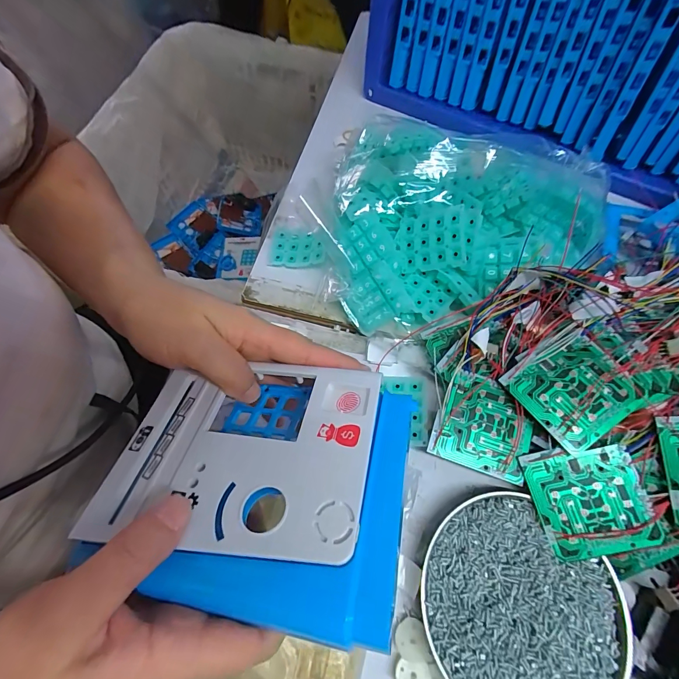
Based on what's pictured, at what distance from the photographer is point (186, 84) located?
1.158 m

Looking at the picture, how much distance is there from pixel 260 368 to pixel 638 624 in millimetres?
315

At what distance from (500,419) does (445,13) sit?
1.441ft

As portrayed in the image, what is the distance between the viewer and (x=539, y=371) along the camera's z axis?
0.917 feet

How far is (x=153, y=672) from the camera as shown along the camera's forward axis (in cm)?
13.7

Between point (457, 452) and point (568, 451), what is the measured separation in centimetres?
7.8

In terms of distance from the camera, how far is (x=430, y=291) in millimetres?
327

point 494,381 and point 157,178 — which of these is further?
point 157,178

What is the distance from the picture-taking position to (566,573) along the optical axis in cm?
24.7

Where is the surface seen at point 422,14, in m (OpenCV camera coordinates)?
(0.095, -0.370, 0.408)

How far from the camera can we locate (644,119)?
377 mm

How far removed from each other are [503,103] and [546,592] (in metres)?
0.498

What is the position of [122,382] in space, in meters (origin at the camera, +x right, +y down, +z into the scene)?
(-0.231, 0.046, 0.381)

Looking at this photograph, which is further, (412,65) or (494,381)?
(412,65)

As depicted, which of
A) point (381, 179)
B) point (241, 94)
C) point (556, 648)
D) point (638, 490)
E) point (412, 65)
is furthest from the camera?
point (241, 94)

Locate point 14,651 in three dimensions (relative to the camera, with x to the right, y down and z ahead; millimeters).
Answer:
(-117, 112, 129)

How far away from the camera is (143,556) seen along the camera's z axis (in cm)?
14.8

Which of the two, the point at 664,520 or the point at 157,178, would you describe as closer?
the point at 664,520

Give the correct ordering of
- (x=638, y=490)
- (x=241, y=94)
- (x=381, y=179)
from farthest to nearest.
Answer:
(x=241, y=94) > (x=381, y=179) > (x=638, y=490)

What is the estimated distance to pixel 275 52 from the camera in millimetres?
1013

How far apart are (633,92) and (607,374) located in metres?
0.314

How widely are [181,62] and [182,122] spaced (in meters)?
0.191

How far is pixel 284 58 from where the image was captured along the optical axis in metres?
1.010
